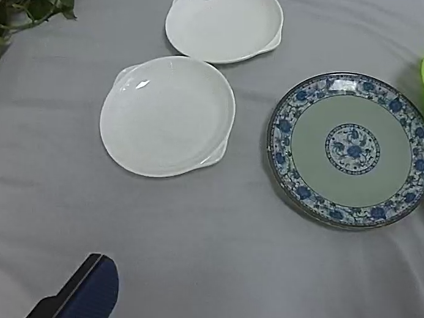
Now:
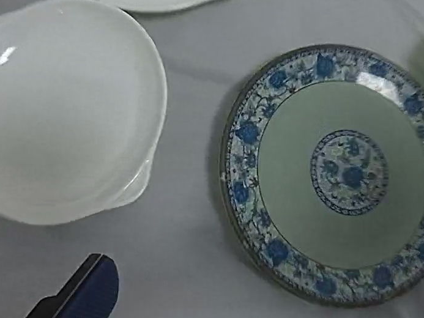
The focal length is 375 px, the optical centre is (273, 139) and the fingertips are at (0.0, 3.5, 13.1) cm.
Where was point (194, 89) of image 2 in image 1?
[252, 106]
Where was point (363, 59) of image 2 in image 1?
[357, 79]
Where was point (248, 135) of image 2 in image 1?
[284, 127]
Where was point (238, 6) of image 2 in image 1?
[276, 56]
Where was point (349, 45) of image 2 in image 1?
[347, 72]
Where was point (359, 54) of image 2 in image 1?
[354, 76]
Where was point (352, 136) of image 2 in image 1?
[352, 127]
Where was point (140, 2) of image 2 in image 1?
[216, 57]
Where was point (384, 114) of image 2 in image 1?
[375, 112]
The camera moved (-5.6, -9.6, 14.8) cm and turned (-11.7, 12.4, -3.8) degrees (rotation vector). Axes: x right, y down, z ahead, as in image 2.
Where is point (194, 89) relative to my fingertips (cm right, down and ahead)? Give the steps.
Same point in image 1: (252, 106)
Lens distortion: small
Without the rotation = (252, 106) rotated by (11.7, -12.4, 3.8) degrees = (171, 19)
Shift in y = 19 - 89 = -70 px
Pixels from centre = 19 - 139 = -120 px
Depth = (focal length * move down - pixels from centre * move ahead) / shift = (375 * (-9.6) - (-120) * 14.8) / (-70) = (-3600 - (-1776)) / (-70) = -1824 / (-70) = 26.1 cm
Right of the camera = (x - centre x) * depth / focal length = (194 - 273) * 26.1 / 375 = -5.5 cm
Down from the camera = (y - centre y) * depth / focal length = (89 - 139) * 26.1 / 375 = -3.5 cm
Offset = (right, down, depth) - fingertips = (-5.5, -3.5, 26.1) - (0.0, 3.5, 13.1) = (-5.5, -7.0, 13.0) cm
Between the fingers? no
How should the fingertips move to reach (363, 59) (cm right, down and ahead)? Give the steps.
Same point in image 1: (357, 79)
Lens distortion: small
Without the rotation = (357, 79) rotated by (11.7, -12.4, 3.8) degrees = (283, 2)
Shift in x = 283 - 363 = -80 px
Pixels from centre = 283 - 273 = 10 px
Depth = (focal length * move right - pixels from centre * move ahead) / shift = (375 * (-5.6) - 10 * 14.8) / (-80) = (-2100 - 148) / (-80) = -2248 / (-80) = 28.1 cm
Right of the camera ~ 7.0 cm
Down from the camera ~ -6.2 cm
Offset = (right, down, depth) - fingertips = (7.0, -6.2, 28.1) - (0.0, 3.5, 13.1) = (7.0, -9.7, 15.0) cm
Between the fingers? no
